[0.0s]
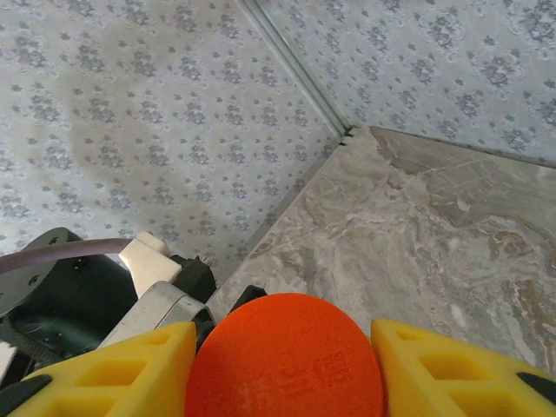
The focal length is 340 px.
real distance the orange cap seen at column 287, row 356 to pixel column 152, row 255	89 millimetres.
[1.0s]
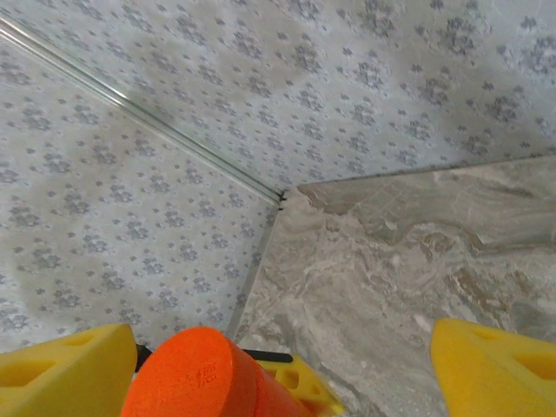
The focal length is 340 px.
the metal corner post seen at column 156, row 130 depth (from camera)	777 millimetres.
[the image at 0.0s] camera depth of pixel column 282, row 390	79 millimetres.
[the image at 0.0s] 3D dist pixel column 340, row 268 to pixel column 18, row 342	512 millimetres.
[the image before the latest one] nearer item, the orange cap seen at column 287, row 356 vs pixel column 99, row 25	The orange cap seen at column 287, row 356.
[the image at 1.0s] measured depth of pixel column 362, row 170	696 millimetres.
